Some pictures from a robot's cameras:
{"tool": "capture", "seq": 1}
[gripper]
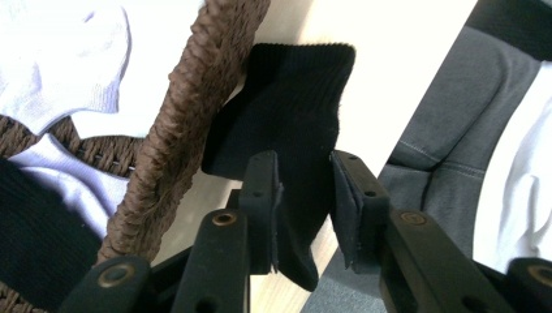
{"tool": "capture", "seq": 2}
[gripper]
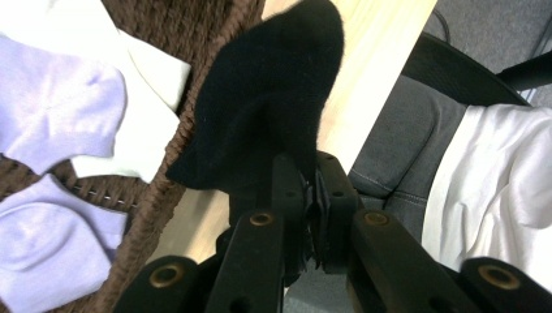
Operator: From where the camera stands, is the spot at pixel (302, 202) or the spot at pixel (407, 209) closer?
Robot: spot at pixel (302, 202)
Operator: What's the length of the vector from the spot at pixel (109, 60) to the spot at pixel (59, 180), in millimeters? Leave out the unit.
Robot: 101
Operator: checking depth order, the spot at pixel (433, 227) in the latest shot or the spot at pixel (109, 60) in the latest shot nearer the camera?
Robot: spot at pixel (109, 60) in the latest shot
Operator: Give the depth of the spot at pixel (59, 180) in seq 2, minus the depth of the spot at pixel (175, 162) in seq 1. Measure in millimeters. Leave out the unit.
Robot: 114
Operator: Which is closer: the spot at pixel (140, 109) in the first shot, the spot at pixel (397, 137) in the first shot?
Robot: spot at pixel (140, 109) in the first shot
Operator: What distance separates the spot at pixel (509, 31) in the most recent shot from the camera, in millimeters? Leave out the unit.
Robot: 1089
